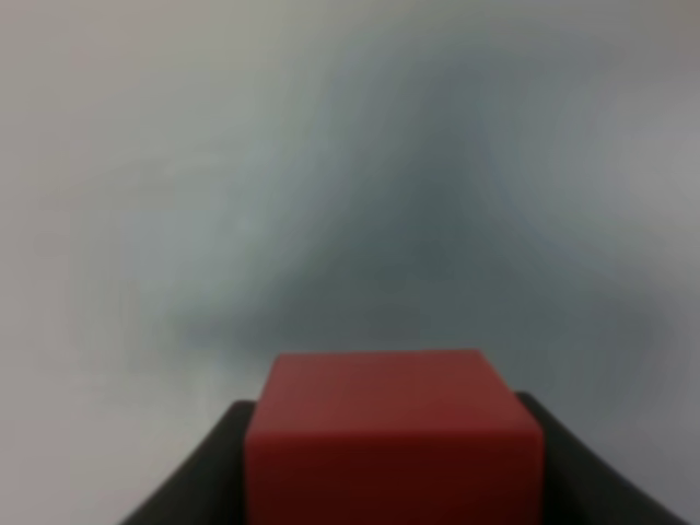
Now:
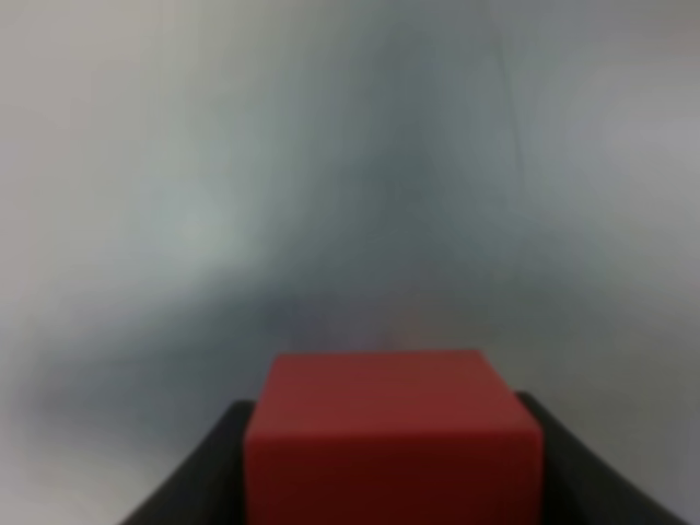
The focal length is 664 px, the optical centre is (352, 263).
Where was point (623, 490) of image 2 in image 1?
on the gripper
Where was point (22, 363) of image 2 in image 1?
[6, 372]
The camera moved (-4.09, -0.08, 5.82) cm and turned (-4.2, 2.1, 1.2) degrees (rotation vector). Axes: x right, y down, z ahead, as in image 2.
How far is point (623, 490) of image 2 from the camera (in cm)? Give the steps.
In image 1: it moves with the camera, so can't triangulate
Estimated depth ~ 10.2 cm
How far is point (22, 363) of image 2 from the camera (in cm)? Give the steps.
In image 1: (6, 372)
Lens distortion: small
Corrected for the turn = (6, 372) rotated by (4.2, -2.1, -1.2) degrees = (-20, 332)
Disparity in x = -20 - 22 = -42 px
Pixels from centre = -20 - 352 = -372 px
Depth = (focal length * move right - pixels from centre * move ahead) / disparity = (664 * (-4.09) - (-372) * 5.82) / (-42) = (-2715.76 - (-2165.04)) / (-42) = -550.72 / (-42) = 13.1 cm
